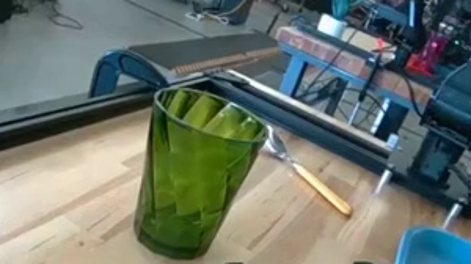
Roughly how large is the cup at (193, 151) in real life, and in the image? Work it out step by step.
Actual size ≈ 13.4 cm
Endpoints: (146, 247), (219, 100)
Size in pixels = sqrt((219 - 146)^2 + (247 - 100)^2) = 164 px
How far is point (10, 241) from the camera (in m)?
0.354
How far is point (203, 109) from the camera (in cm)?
41.8
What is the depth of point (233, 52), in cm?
500.1
